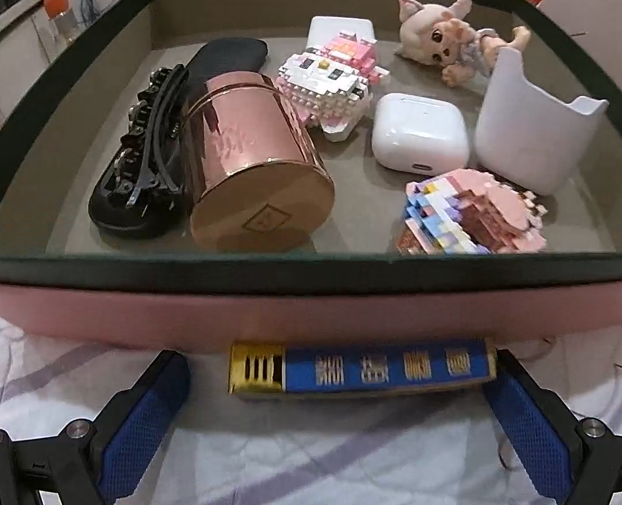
Operator: Along the viewing direction, how far away is the tray at [317, 316] in centimetres?
Robot: Close to 8.0 centimetres.
Operator: Work out how far the tray at [317, 316] is from the black hair clip at [146, 160]. In centimetres, please.
Robot: Best guess: 8.5 centimetres.
Operator: I want to know how far the white cup at [535, 126] is from the camera. In centimetres, please.
Robot: The depth is 11.3 centimetres.
Operator: Report the point-to-point distance between the copper tin at [249, 165] and the white earbud case at [418, 132]. In centimetres, please.
Robot: About 7.7 centimetres.
Operator: Given the copper tin at [249, 165] and the white earbud case at [418, 132], return the one closer to the camera.
Robot: Going with the copper tin.
Operator: Give the depth of the small doll at [444, 40] relative to the camera. In centimetres, please.
Robot: Its depth is about 16.3 centimetres.
Operator: How far is the black hair clip at [146, 160] from where the picture was taken in centimetres?
Robot: I'd estimate 11.5 centimetres.
